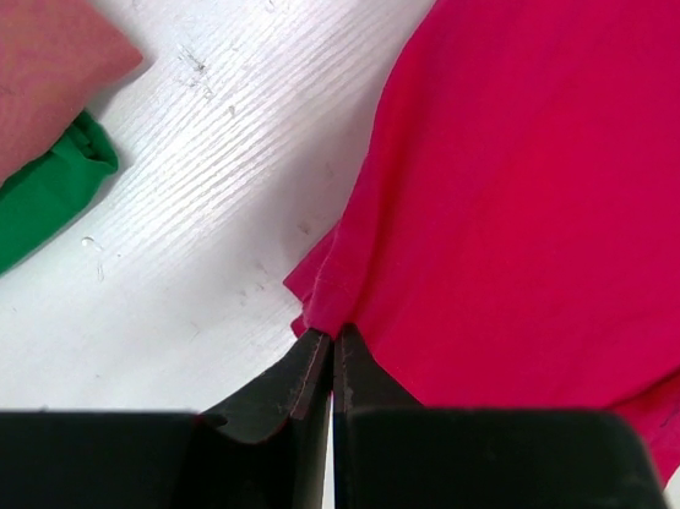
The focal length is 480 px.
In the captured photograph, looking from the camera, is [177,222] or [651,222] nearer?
[177,222]

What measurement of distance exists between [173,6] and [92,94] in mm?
51

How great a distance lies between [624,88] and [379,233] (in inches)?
5.44

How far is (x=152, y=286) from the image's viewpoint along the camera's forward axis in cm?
23.9

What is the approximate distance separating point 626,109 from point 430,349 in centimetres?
15.5

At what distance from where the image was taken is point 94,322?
24.2cm

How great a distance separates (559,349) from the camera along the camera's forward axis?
0.27 metres

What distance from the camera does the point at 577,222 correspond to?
0.25 metres

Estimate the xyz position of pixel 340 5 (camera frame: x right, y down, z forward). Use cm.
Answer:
(0.0, -10.8, 21.2)

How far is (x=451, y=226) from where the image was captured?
24.1 centimetres

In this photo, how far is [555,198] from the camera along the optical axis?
0.24 metres

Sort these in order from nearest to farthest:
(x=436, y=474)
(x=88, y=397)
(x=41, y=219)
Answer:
(x=436, y=474) < (x=41, y=219) < (x=88, y=397)

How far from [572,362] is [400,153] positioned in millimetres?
160

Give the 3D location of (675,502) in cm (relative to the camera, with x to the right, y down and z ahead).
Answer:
(22.6, 16.7, 30.6)

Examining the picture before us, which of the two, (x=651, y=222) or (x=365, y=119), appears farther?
(x=651, y=222)

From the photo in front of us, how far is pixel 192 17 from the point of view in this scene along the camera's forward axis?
209mm

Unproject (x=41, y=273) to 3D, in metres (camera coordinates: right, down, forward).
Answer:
(-0.144, 0.009, 0.233)

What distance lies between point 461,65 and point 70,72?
0.16 meters

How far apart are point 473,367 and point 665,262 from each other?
122mm

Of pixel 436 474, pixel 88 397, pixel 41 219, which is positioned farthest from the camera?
pixel 88 397

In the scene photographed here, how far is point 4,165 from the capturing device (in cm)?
18.3

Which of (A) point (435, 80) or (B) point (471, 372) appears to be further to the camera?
(B) point (471, 372)

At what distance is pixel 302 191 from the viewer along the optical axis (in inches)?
9.15
